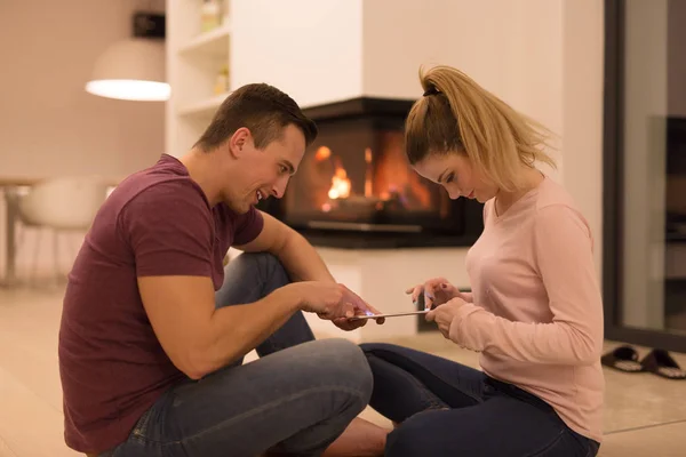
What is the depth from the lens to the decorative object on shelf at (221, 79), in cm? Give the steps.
Edge pixels: (223, 65), (223, 93)
Physical size across the view: about 16.4 cm
Size in the image = 93 - 65 = 28 px
Focal length: about 770 px
Distance = focal length * physical size / size in the image = 770 * 16.4 / 28 = 451.0 cm
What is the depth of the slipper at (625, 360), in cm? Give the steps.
Edge pixels: (601, 361), (641, 361)
Physical size across the view: about 13.5 cm
Size in the image = 641 - 601 = 40 px
Distance = focal length * physical size / size in the image = 770 * 13.5 / 40 = 259.9 cm
